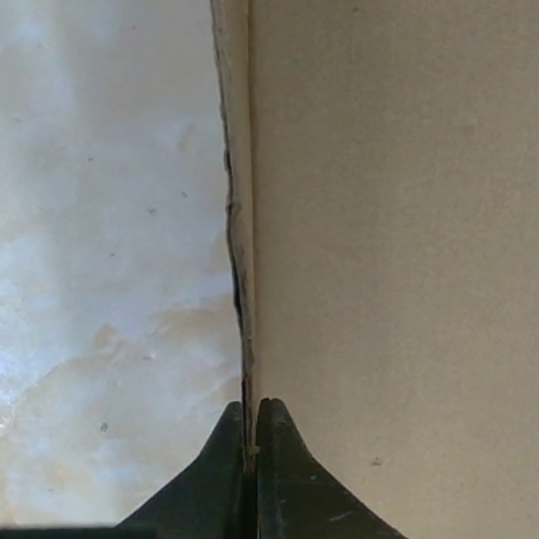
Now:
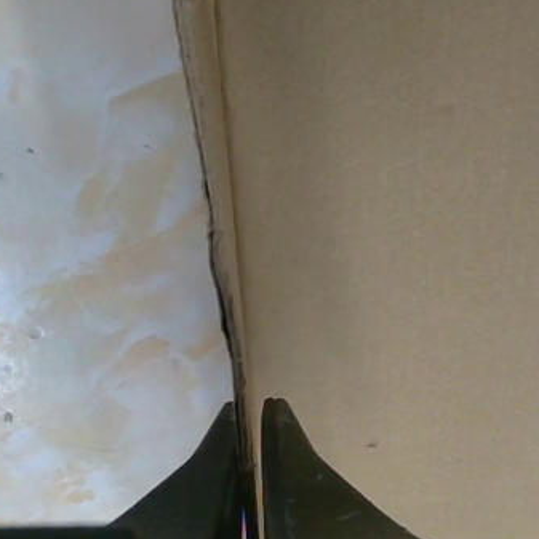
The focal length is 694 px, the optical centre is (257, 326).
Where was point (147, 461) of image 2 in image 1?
hidden
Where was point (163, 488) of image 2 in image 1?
on the gripper
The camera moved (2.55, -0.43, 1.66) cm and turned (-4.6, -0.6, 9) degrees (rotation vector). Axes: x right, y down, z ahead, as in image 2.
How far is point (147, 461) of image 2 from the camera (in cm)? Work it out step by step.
Match in image 1: hidden, so can't triangulate
Estimated depth ≈ 17.7 cm
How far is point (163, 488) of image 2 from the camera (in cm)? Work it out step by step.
Match in image 1: it moves with the camera, so can't triangulate
Estimated depth ≈ 9.7 cm
